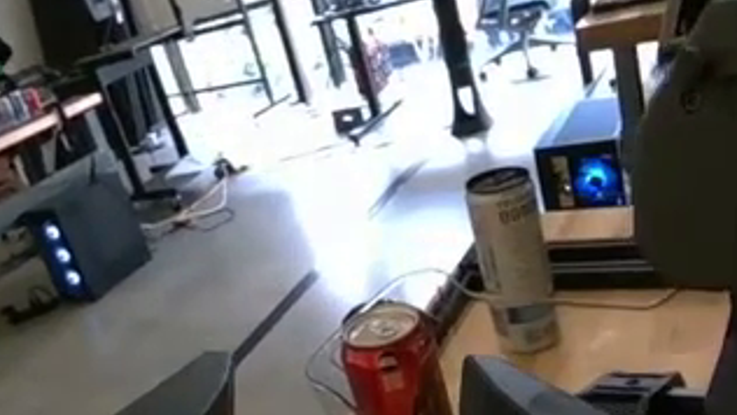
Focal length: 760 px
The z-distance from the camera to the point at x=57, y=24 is 4571 millimetres.
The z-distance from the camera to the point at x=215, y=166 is 4852 millimetres.
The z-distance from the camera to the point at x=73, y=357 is 2910 millimetres.
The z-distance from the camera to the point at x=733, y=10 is 204 millimetres.
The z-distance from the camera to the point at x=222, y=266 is 3427 millimetres.
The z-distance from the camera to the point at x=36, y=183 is 3528 millimetres.
